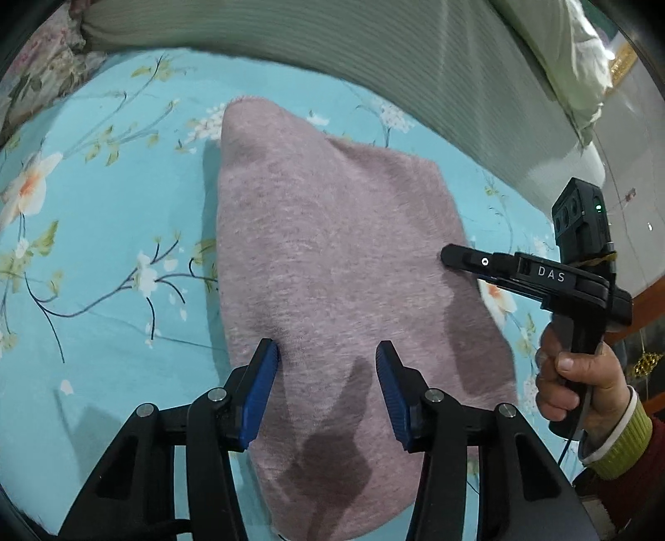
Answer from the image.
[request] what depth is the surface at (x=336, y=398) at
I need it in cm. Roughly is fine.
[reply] Approximately 13 centimeters.
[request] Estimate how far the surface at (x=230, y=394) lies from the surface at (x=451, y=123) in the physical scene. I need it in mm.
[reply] 518 millimeters or so.
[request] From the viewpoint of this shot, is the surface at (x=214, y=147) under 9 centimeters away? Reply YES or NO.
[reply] NO
